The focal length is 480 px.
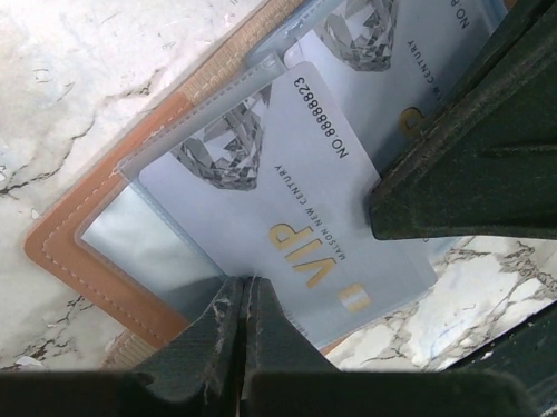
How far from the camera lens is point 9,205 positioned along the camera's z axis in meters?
0.122

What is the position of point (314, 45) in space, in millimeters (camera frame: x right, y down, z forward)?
(9, -42, 127)

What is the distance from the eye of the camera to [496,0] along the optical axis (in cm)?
14.3

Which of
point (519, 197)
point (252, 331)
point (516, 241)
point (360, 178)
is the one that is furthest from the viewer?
point (516, 241)

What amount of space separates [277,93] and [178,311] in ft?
0.233

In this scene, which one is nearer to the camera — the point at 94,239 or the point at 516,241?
the point at 94,239

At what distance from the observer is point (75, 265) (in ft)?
0.436

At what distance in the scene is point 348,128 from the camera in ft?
0.428

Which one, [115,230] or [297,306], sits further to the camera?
[297,306]

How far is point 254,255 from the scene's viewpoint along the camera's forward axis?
0.473ft

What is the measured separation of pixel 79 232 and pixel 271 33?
7.5 centimetres

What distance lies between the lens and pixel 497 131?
10.9 cm

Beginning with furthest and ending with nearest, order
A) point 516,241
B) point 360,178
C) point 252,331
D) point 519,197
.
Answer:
point 516,241 > point 360,178 > point 519,197 > point 252,331

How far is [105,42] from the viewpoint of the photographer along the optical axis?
0.389 feet

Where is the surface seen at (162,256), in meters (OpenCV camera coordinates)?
(-0.034, 0.014, 0.138)

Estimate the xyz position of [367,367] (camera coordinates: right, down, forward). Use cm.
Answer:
(3.6, 6.4, 19.2)

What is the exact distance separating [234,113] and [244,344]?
2.33 inches

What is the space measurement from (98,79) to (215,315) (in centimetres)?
6.5

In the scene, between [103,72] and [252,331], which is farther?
[103,72]

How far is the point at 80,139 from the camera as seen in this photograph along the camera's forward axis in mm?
123

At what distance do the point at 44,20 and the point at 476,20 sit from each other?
0.376 ft

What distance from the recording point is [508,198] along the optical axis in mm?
118

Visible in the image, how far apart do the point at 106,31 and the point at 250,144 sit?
0.044 m
